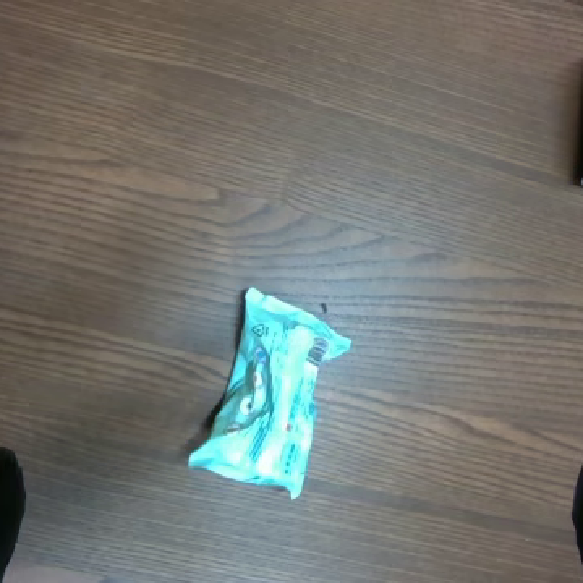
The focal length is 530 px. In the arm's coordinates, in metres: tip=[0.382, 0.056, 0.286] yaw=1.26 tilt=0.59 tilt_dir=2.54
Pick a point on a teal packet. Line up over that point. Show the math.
Teal packet: at (253, 452)
Where the gripper would land: (212, 382)
Gap right in the image ≈ 0.026 m
Gap up in the image ≈ -0.044 m
Image right, in the arm's axes = (cos(yaw), sin(yaw)) = (cos(1.26), sin(1.26)) = (0.306, 0.952)
Image up, in the arm's axes = (-sin(yaw), cos(yaw)) = (-0.952, 0.306)
Move = gap right × image right + gap up × image up = 0.026 × (0.306, 0.952) + (-0.044) × (-0.952, 0.306) = (0.050, 0.011) m
Goal = tip + move = (0.382, 0.056) + (0.050, 0.011) = (0.432, 0.067) m
Distance to move = √(0.050² + 0.011²) = 0.051 m
Lined up before the move (within 0.02 m)? 0.051 ≥ 0.02, so no
